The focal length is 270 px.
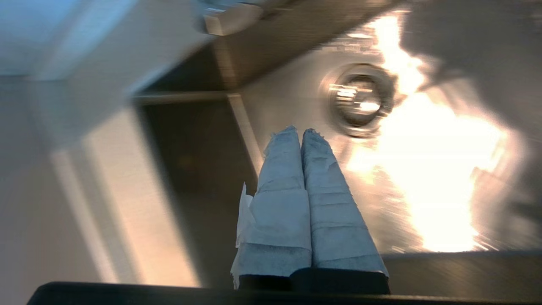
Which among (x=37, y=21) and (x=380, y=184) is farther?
(x=380, y=184)

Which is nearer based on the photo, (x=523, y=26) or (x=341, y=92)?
(x=523, y=26)

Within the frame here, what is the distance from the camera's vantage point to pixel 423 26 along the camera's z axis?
384 mm

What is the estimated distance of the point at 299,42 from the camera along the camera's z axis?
43.8 cm

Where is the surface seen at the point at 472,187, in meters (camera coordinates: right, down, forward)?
(0.300, 0.051, 0.402)

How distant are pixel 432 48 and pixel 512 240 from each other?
29.7 cm

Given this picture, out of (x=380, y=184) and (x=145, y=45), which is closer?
(x=145, y=45)

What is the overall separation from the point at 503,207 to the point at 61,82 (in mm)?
710

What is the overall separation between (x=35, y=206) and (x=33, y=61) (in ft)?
0.758

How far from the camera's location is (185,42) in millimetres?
319

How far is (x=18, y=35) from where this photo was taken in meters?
0.360

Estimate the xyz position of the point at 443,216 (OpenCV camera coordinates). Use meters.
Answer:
(0.274, 0.099, 0.429)

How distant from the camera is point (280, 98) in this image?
0.517 m

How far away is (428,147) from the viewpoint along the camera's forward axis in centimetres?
42.1

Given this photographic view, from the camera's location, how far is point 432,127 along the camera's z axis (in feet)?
1.350

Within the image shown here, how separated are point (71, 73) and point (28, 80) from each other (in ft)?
0.350

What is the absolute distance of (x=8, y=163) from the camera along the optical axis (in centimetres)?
42.2

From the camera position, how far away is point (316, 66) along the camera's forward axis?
0.470m

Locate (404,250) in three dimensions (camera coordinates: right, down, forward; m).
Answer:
(0.230, 0.168, 0.470)

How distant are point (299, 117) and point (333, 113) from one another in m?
0.065

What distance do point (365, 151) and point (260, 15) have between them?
10.98 inches
